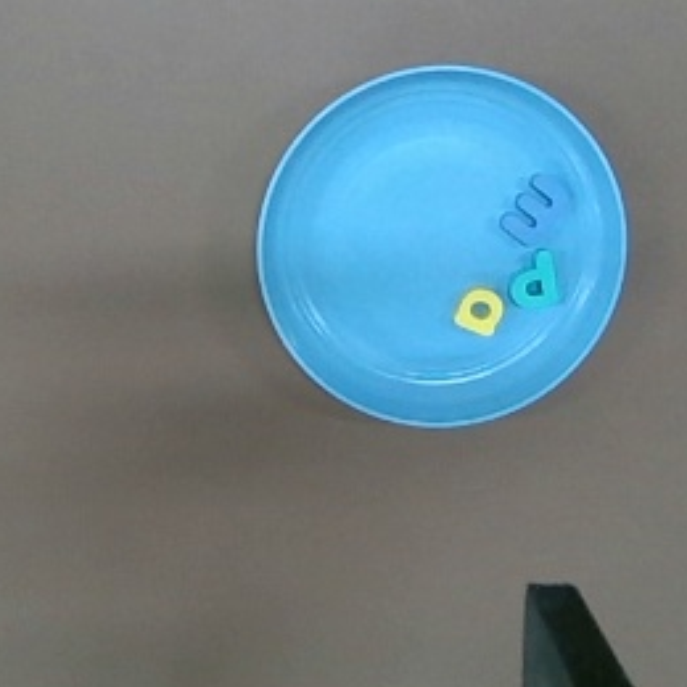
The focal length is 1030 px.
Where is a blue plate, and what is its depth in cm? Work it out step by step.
Pixel: (426, 194)
Opposite edges: (257, 247), (624, 247)
Size in pixels = 624 - 257 = 367 px
Actual size ≈ 19.6 cm
Depth = focal length * actual size / size in pixels = 1030 * 19.6 / 367 = 55.0 cm
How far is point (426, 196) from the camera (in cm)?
56.0
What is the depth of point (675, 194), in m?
0.565
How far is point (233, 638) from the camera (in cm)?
61.1
